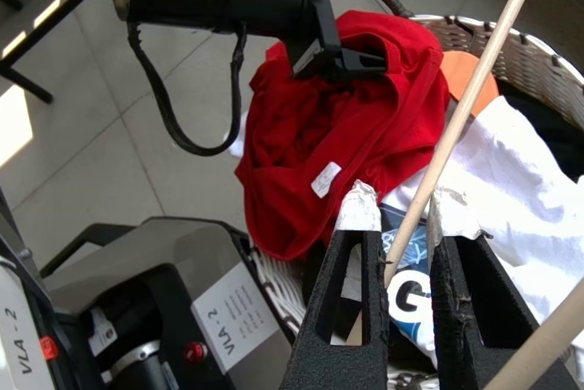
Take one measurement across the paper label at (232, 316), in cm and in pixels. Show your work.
Real span ≈ 9.8 cm
Edge pixels: (215, 283), (251, 351)
Span in the image = √((251 − 215)² + (351 − 283)²) = 77 px
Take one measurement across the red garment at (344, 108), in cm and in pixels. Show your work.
Real span ≈ 21.8 cm
Edge pixels: (243, 188), (435, 38)
Span in the image = √((435 − 243)² + (188 − 38)²) = 244 px
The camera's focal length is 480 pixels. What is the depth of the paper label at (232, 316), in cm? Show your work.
Distance from the camera = focal length × real span / span in the image = 480 × 9.8 / 77 = 61.1 cm
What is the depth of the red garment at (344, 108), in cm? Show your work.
Distance from the camera = focal length × real span / span in the image = 480 × 21.8 / 244 = 42.9 cm
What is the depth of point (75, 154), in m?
1.12
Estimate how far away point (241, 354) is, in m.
0.56
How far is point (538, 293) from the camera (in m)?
0.35
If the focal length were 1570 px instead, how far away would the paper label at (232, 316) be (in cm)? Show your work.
Distance from the camera = focal length × real span / span in the image = 1570 × 9.8 / 77 = 199.8 cm
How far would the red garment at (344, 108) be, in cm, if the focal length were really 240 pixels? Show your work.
Distance from the camera = focal length × real span / span in the image = 240 × 21.8 / 244 = 21.4 cm
